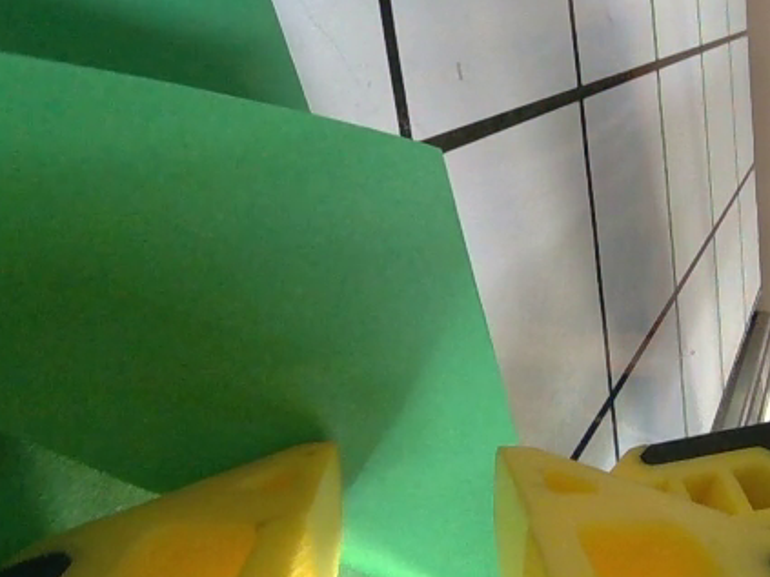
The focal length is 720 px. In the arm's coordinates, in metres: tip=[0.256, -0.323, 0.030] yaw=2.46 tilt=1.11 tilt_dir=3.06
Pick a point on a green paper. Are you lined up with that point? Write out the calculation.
Green paper: at (164, 283)
Spot straight below the gripper: (367, 473)
Offset right in the image ≈ -0.033 m
Offset up in the image ≈ 0.026 m
Image right, in the arm's axes = (cos(yaw), sin(yaw)) = (cos(2.46), sin(2.46)) = (-0.777, 0.630)
Image up, in the arm's axes = (-sin(yaw), cos(yaw)) = (-0.630, -0.777)
Move = offset right × image right + offset up × image up = -0.033 × (-0.777, 0.630) + 0.026 × (-0.630, -0.777) = (0.009, -0.041) m
Target = tip + move = (0.256, -0.323) + (0.009, -0.041) = (0.265, -0.364) m
Length of the move = √(0.009² + (-0.041)²) = 0.042 m
Lined up (within 0.02 m)? 0.042 ≥ 0.02, so no
